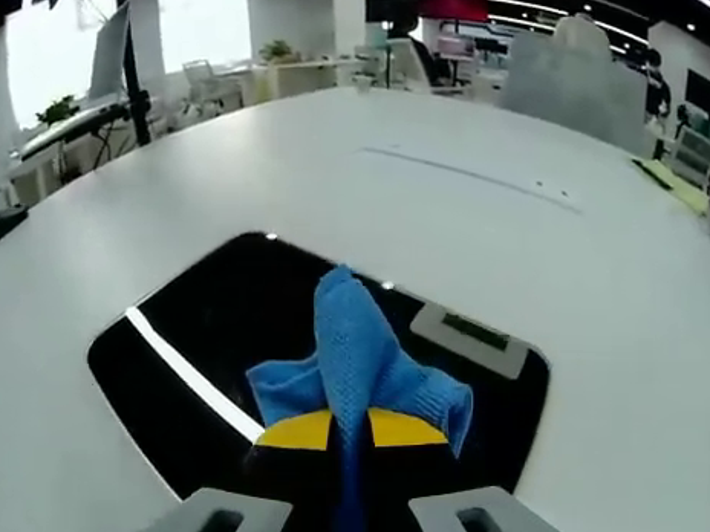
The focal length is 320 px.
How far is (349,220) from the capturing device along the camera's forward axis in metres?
0.264

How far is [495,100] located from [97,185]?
2.592 metres

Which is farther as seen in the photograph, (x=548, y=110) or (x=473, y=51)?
(x=473, y=51)

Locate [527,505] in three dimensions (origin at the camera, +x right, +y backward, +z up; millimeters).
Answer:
(75, -94, -100)

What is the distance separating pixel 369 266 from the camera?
217 mm

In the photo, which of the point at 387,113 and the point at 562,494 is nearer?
the point at 562,494

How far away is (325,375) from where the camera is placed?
0.384 feet

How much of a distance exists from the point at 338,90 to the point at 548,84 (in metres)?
0.654

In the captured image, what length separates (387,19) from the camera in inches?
113.92

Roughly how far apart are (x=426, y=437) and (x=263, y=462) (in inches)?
1.85

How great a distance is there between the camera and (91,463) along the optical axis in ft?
0.312

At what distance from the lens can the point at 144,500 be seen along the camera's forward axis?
89 mm

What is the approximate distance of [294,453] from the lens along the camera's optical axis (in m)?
0.077

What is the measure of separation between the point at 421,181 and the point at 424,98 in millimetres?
625

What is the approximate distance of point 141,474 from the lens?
3.91 inches

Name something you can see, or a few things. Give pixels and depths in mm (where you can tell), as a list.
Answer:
- blue cloth (355, 353): 120 mm
- mirror (207, 340)

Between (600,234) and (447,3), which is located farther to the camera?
(447,3)

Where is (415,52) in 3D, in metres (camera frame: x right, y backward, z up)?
(0.379, -1.594, 1.267)
